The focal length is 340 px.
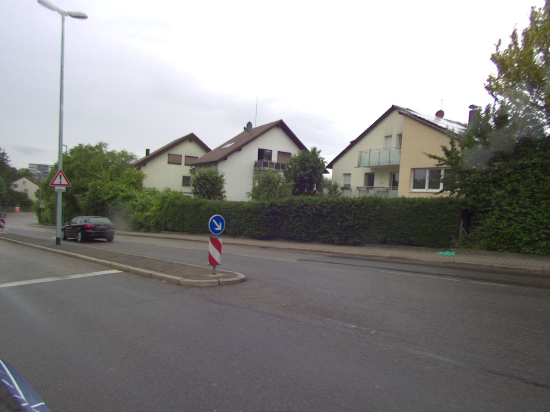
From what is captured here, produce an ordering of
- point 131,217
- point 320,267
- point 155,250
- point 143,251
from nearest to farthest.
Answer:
point 143,251 → point 155,250 → point 320,267 → point 131,217

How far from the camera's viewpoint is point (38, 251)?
14.7 m

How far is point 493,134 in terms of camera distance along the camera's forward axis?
464 inches

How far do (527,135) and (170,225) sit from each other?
73.5 ft

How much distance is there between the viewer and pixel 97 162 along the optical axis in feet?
124

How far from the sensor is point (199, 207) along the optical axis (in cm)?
2395

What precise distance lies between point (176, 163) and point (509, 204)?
4428cm

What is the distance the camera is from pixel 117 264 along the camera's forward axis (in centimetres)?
992

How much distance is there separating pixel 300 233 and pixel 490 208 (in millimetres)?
8369

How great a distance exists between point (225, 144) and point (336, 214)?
32.3m

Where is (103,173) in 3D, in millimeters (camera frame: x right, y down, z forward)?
(-17795, -3280, 36095)

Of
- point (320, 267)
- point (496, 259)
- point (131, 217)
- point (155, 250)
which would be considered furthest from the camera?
point (131, 217)

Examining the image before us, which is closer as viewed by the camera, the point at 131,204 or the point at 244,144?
the point at 131,204

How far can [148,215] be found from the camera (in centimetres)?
2830

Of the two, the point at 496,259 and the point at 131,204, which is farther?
the point at 131,204

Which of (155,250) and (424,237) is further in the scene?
(155,250)

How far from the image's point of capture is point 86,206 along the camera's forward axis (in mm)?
37134

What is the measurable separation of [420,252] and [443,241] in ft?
3.06

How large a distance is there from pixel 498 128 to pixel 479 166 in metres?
1.51

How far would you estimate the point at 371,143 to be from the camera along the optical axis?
27847mm

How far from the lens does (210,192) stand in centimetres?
2974

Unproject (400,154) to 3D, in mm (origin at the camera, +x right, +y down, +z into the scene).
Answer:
(8597, -3399, 23190)

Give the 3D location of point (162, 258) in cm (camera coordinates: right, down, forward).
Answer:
(-396, 181, 1220)
